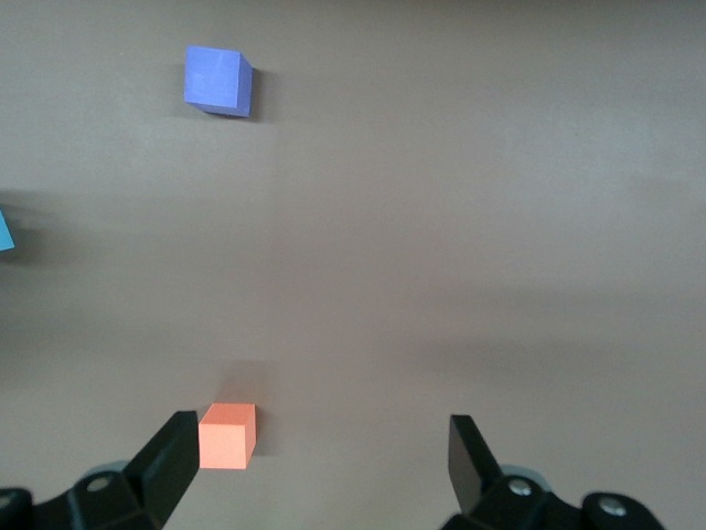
(1) To blur out the purple block seen at (217, 81) for privacy, which half of the image should I blur, left or right?
Solution: left
(2) Viewing the camera frame through a mirror by mistake, on which side of the gripper would the orange block seen at (227, 436) seem to be, left or right?
Solution: right
